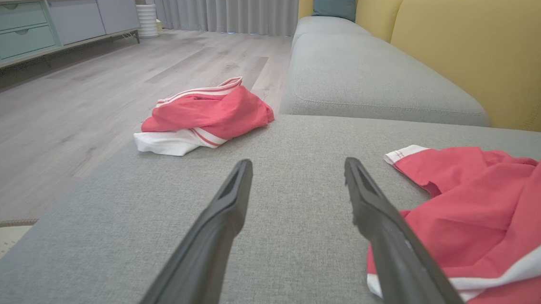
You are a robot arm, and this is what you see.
Q: Please, the length of the cloth near (x=206, y=115)?
A: around 0.195 metres
Q: Who's farther from the camera here, the garment near (x=506, y=226) or the cloth near (x=206, y=115)?
A: Farther: the cloth
Q: Range to the yellow backrest near (x=504, y=31)?
A: Roughly 0.625 metres from the viewpoint.
